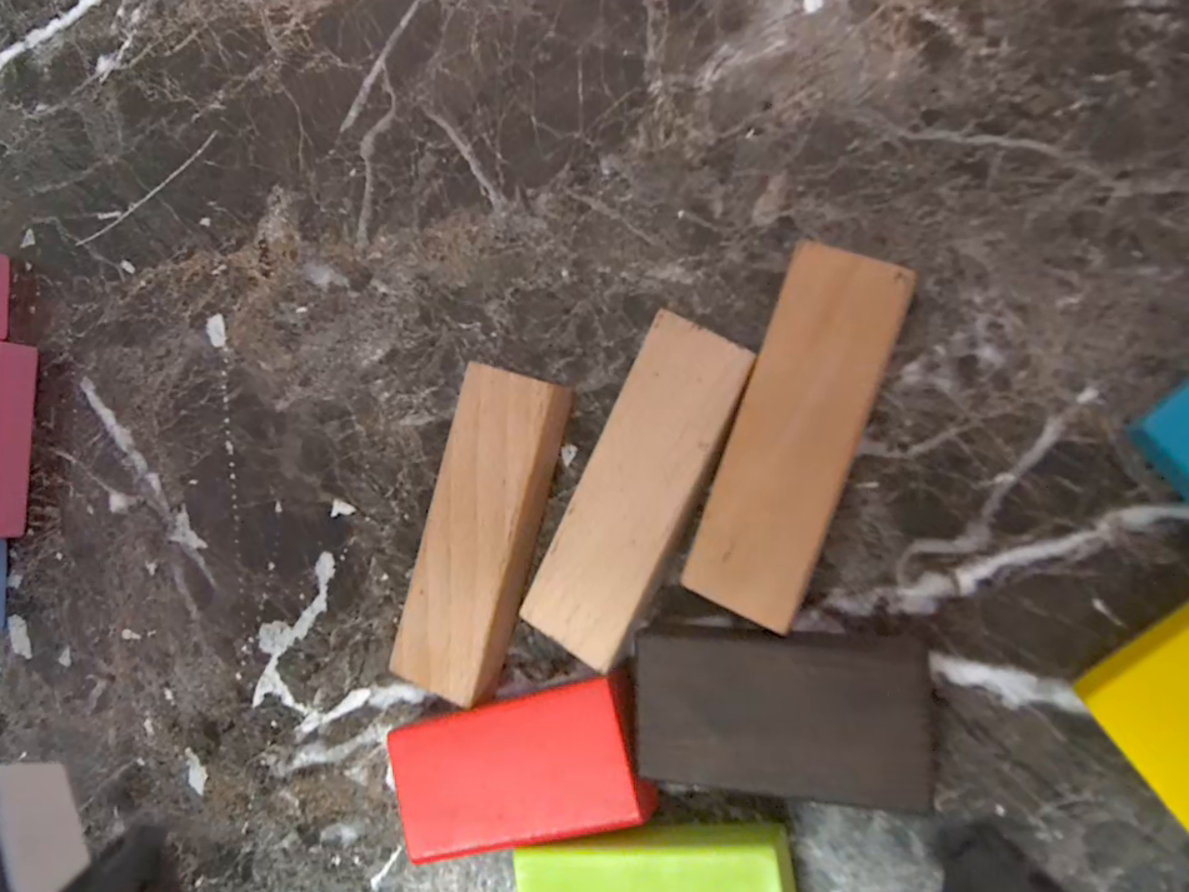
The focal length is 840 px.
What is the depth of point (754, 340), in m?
0.20
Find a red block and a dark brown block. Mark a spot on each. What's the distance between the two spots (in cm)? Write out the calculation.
Red block: pixel (515, 772), depth ≈ 19.4 cm
Dark brown block: pixel (765, 714), depth ≈ 17.5 cm
Gap across the image ≈ 5.6 cm
Depth gap = 19.4 - 17.5 = 1.9 cm
Distance = √(gap across the image² + depth gap²) = √(5.6² + 1.9²) = 5.9 cm
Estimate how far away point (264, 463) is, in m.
0.25
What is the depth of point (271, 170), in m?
0.26
